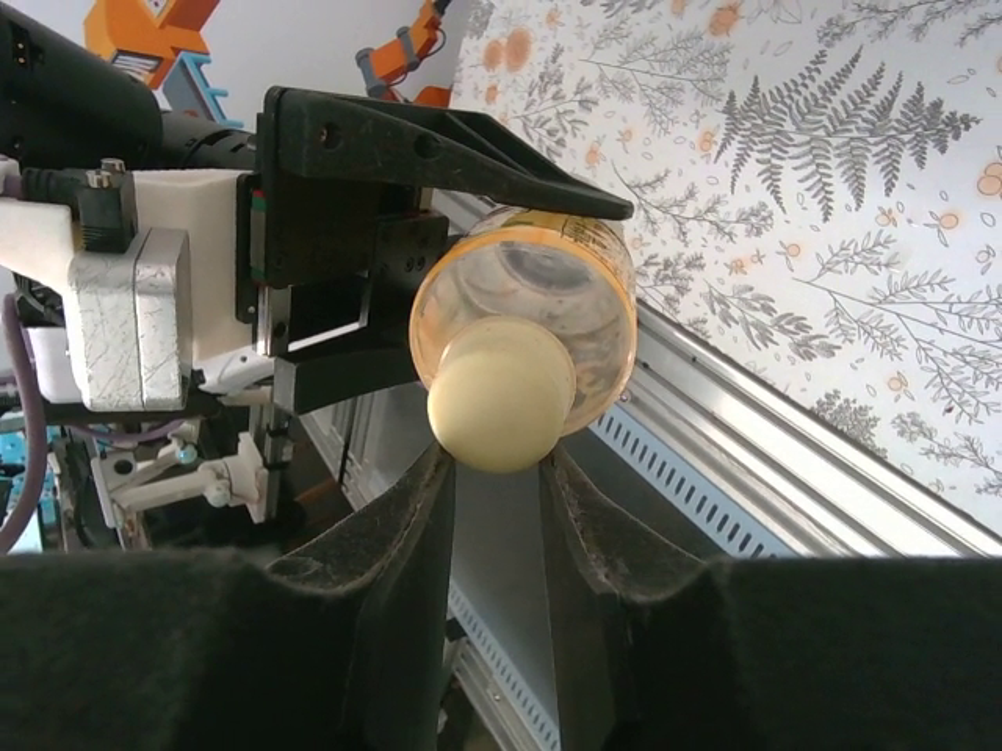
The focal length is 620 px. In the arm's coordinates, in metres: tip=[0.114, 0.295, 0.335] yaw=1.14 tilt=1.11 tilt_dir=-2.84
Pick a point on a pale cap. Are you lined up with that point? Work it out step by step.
Pale cap: at (501, 391)
Going straight down, the gripper lands at: (965, 359)
Error right in the image ~ 0.015 m (as if seen from straight overhead; perspective puts the point's pixel left of the landing spot)
Error up in the image ~ 0.018 m (as if seen from straight overhead; perspective puts the point's pixel below the landing spot)
Image right, in the arm's axes = (cos(yaw), sin(yaw)) = (cos(1.14), sin(1.14)) = (0.418, 0.909)
Image up, in the arm's axes = (-sin(yaw), cos(yaw)) = (-0.909, 0.418)
Move = error right * image right + error up * image up = 0.015 * (0.418, 0.909) + 0.018 * (-0.909, 0.418) = (-0.010, 0.021) m
Target = tip + move = (0.114, 0.295) + (-0.010, 0.021) = (0.104, 0.316) m
Length of the move = sqrt((-0.010)**2 + 0.021**2) = 0.023 m
Lined up (within 0.02 m)? 0.023 >= 0.02, so no
